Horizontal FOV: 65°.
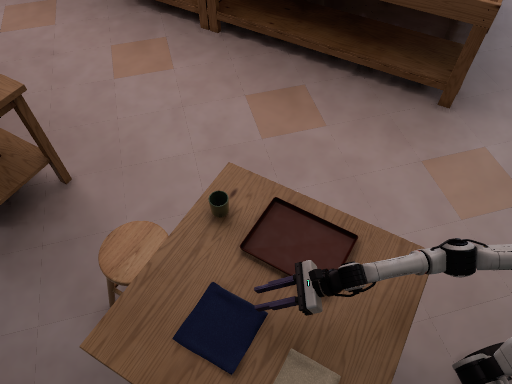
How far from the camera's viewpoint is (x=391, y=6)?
3592 millimetres

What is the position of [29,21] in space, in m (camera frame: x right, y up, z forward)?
(-1.971, 1.484, 3.501)

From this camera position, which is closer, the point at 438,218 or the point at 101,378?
the point at 101,378

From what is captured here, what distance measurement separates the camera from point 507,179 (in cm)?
240.1

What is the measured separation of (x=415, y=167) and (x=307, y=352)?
1.687 meters

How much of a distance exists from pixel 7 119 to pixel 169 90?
3.654 feet

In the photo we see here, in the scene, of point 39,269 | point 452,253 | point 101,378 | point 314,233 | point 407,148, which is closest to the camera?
point 452,253

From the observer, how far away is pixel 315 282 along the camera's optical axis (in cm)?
100.4

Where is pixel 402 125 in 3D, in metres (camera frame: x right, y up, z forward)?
(0.978, 0.444, 2.685)

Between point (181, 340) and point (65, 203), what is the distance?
1.523 meters

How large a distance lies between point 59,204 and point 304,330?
1.755m

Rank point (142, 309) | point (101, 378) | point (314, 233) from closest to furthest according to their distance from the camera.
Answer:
point (142, 309)
point (314, 233)
point (101, 378)

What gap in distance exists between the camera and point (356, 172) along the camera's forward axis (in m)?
2.445

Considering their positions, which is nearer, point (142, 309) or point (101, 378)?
point (142, 309)

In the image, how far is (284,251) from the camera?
131.3 centimetres

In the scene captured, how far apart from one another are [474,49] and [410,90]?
53.5 centimetres

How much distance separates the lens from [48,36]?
3.359m

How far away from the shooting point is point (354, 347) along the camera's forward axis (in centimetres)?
113.2

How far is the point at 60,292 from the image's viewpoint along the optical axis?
2.000 meters

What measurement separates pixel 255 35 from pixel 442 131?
65.94 inches

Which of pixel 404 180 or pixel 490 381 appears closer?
pixel 490 381

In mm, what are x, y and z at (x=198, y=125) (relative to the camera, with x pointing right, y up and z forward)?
(-386, 447, 2703)

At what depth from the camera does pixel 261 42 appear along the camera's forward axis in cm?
327.7
